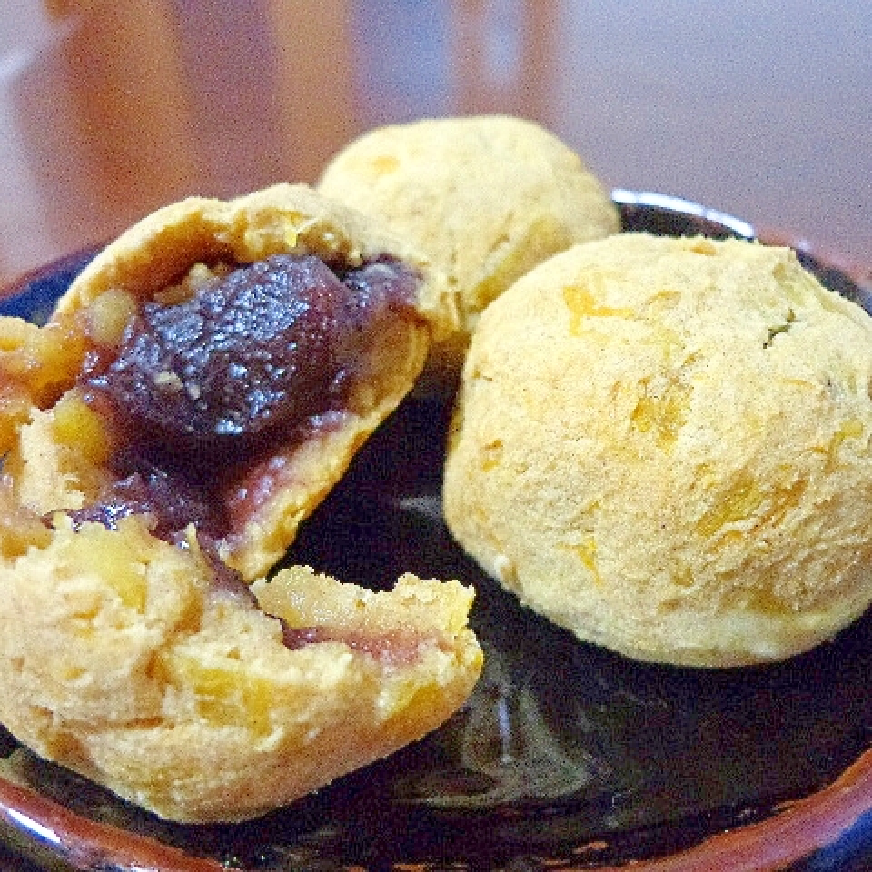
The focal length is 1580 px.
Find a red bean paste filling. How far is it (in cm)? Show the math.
Location: (233, 382)
Edge pixels: (73, 513), (389, 258)
Size in the image = sqrt((389 - 73)^2 + (513 - 258)^2) = 406 px
Real size ≈ 4.6 cm
Depth = focal length * real size / size in the image = 1580 * 4.6 / 406 = 17.9 cm
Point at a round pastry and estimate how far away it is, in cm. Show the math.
Location: (189, 513)
Edge pixels: (178, 818), (206, 202)
Size in the image = sqrt((206 - 178)^2 + (818 - 202)^2) = 617 px
Real size ≈ 6.7 cm
Depth = focal length * real size / size in the image = 1580 * 6.7 / 617 = 17.2 cm
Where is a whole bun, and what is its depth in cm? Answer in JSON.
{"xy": [687, 449], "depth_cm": 16.6}
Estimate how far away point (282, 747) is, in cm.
14.6
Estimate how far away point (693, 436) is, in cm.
16.6
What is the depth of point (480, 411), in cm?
18.1
